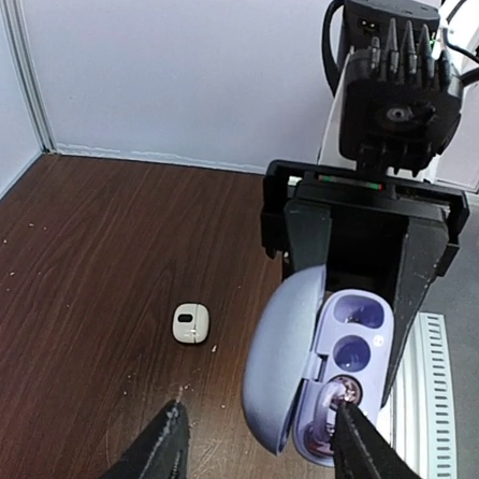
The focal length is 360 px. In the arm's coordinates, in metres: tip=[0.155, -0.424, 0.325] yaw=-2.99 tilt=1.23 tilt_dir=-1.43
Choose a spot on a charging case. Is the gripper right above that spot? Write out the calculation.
Charging case: at (306, 347)
Where the gripper would land: (261, 419)
Error right in the image ≈ 0.013 m
Error up in the image ≈ 0.020 m
Image right, in the arm's axes = (cos(yaw), sin(yaw)) = (cos(-2.99), sin(-2.99)) = (-0.989, -0.151)
Image up, in the arm's axes = (-sin(yaw), cos(yaw)) = (0.151, -0.989)
Move = error right × image right + error up × image up = 0.013 × (-0.989, -0.151) + 0.020 × (0.151, -0.989) = (-0.010, -0.022) m
Goal = tip + move = (0.155, -0.424) + (-0.010, -0.022) = (0.145, -0.446) m
Distance to move = √((-0.010)² + (-0.022)²) = 0.024 m
Lined up (within 0.02 m)? 0.024 ≥ 0.02, so no
